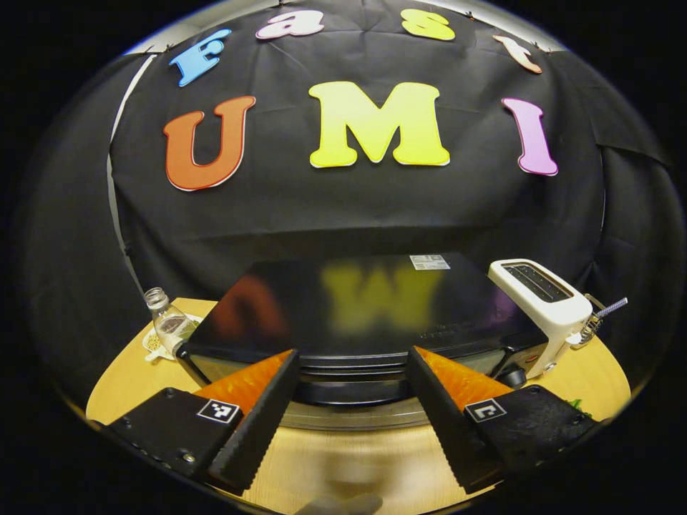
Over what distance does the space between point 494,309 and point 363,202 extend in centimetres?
40.6

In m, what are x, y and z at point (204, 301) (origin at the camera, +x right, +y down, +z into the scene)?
(-0.395, 0.137, 0.549)

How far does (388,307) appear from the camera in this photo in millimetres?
184

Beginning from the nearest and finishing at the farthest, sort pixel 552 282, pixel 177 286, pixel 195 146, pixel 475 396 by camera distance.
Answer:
pixel 475 396 → pixel 552 282 → pixel 195 146 → pixel 177 286

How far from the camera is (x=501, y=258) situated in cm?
53.8

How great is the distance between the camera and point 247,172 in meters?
0.483

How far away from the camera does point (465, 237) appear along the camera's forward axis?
1.717 ft

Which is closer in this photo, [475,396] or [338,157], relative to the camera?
[475,396]

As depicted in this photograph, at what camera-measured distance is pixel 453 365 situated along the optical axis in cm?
10.4

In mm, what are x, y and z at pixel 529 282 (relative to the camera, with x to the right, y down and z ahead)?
(268, 40, 249)

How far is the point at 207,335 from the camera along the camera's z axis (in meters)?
0.156

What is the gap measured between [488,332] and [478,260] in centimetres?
48.0

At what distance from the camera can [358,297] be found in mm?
204

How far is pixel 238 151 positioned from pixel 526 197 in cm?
77.7

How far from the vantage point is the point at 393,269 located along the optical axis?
0.829 ft

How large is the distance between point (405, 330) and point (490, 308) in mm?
84

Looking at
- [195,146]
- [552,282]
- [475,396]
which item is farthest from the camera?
[195,146]

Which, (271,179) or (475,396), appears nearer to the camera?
(475,396)

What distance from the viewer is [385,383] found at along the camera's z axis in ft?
0.423

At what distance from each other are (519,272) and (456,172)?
0.331m

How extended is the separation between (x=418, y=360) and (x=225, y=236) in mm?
563

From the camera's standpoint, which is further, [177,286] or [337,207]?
[177,286]

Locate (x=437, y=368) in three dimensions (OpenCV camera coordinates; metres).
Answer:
(0.051, 0.069, 0.103)
